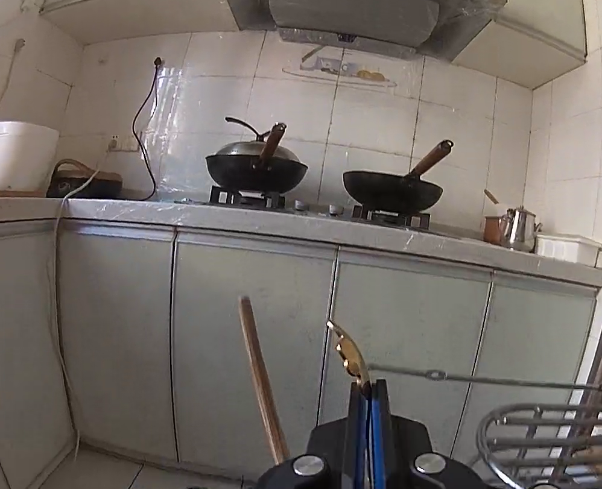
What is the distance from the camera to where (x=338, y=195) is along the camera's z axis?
1419 millimetres

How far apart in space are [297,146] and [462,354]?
96.7 cm

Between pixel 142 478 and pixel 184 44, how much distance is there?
1.62m

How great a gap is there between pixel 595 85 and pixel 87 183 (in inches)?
66.36

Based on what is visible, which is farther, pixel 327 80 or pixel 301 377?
pixel 327 80

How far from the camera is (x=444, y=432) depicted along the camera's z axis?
87.9 cm

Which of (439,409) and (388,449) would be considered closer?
(388,449)

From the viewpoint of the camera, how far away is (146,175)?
4.712ft

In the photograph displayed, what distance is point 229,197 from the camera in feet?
3.85

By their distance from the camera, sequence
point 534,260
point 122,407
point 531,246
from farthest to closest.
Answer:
point 531,246, point 122,407, point 534,260

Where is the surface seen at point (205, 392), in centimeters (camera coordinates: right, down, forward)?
(-26.0, 37.4, 89.7)

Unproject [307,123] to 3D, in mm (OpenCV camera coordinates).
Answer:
(14, -476, 1410)

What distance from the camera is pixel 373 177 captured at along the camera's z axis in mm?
1040

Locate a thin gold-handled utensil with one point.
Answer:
[349, 354]

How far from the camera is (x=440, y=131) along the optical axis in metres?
1.39

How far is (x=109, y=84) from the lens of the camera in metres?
1.42

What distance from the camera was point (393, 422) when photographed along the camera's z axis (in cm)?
9.3

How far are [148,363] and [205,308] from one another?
9.31 inches
